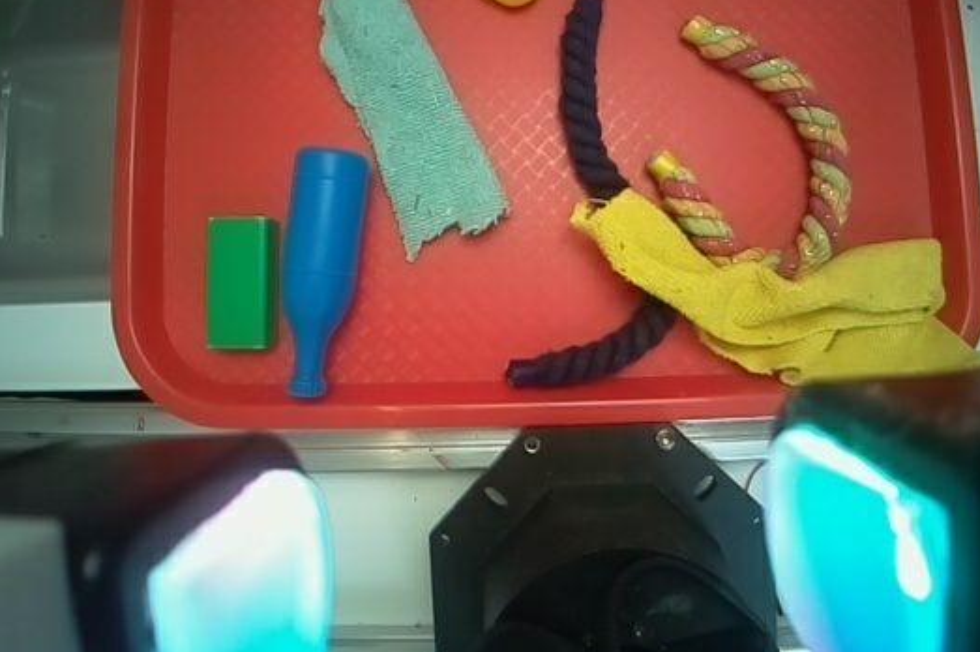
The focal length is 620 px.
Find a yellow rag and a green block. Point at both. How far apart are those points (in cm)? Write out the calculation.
Yellow rag: pixel (808, 304), depth ≈ 27.7 cm
Green block: pixel (242, 285), depth ≈ 27.6 cm
Difference in the image plane ≈ 25.6 cm
Depth difference = 27.7 − 27.6 = 0.1 cm
Distance = √(difference in the image plane² + depth difference²) = √(25.6² + 0.1²) = 25.6 cm
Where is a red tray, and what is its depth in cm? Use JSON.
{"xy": [173, 21], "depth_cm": 29.6}
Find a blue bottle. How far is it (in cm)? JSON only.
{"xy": [321, 259], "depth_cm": 27.0}
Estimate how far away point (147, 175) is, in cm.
28.4
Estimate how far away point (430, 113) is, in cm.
29.0
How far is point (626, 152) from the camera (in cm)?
29.7
